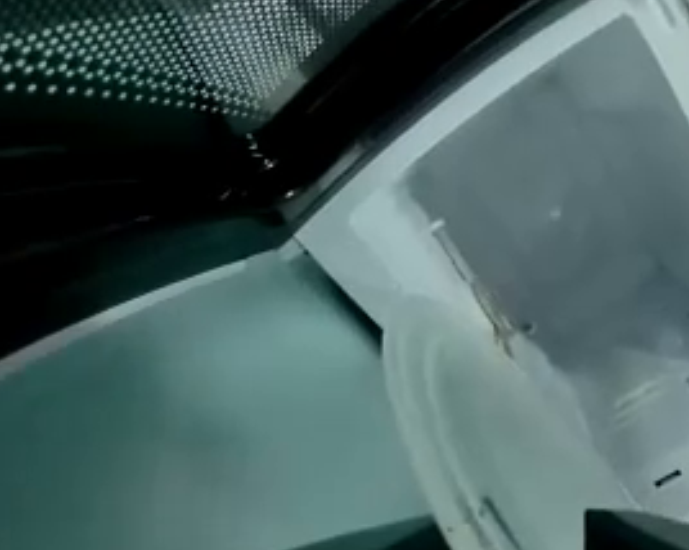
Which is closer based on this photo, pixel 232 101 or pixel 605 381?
pixel 232 101

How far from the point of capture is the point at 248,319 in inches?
7.27

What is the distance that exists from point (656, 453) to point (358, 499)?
230 millimetres

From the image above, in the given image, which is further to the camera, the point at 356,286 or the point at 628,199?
the point at 628,199

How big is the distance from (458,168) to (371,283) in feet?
0.864

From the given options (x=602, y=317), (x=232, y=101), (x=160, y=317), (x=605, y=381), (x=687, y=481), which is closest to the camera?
(x=232, y=101)

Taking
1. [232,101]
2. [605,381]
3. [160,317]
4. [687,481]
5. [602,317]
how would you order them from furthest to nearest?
[602,317] > [605,381] > [687,481] > [160,317] > [232,101]

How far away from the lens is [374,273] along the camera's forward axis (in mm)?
217

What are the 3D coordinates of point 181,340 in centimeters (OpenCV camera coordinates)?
(-6.2, 2.3, 15.4)

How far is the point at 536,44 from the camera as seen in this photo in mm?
151

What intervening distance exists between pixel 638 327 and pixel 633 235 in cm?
12.1

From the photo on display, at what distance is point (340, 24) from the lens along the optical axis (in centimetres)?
11.9

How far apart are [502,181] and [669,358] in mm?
265

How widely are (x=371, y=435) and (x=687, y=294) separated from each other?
35.1cm

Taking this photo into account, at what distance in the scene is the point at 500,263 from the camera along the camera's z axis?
446 millimetres

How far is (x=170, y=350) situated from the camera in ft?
0.486

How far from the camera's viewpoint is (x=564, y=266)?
41.7 centimetres

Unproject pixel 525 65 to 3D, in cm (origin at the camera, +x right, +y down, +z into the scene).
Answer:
(7.5, -10.2, 16.0)

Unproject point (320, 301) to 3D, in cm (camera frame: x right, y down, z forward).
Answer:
(-1.4, 1.5, 23.2)

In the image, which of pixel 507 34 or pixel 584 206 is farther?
pixel 584 206

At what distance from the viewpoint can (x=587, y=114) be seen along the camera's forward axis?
33.1 centimetres

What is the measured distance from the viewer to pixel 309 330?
8.27 inches
